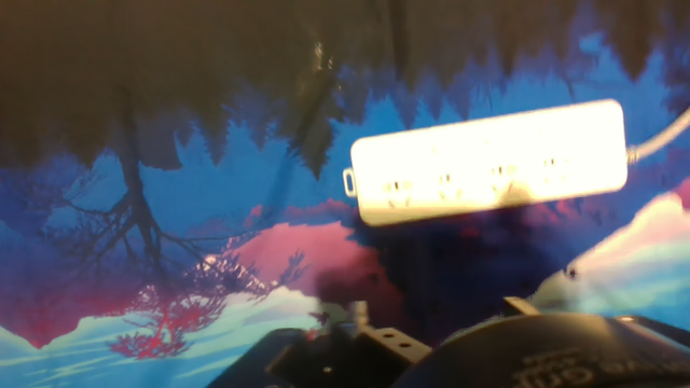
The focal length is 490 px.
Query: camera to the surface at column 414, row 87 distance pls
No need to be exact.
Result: 16 inches
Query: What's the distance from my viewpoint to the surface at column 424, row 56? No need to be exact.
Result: 16 inches
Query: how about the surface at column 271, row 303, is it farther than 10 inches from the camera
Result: yes
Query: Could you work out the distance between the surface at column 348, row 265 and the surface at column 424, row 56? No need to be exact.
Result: 7 inches
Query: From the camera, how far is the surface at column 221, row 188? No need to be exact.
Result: 16 inches
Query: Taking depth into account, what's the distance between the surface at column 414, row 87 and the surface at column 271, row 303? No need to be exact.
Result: 9 inches
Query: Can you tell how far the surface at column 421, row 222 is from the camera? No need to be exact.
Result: 17 inches
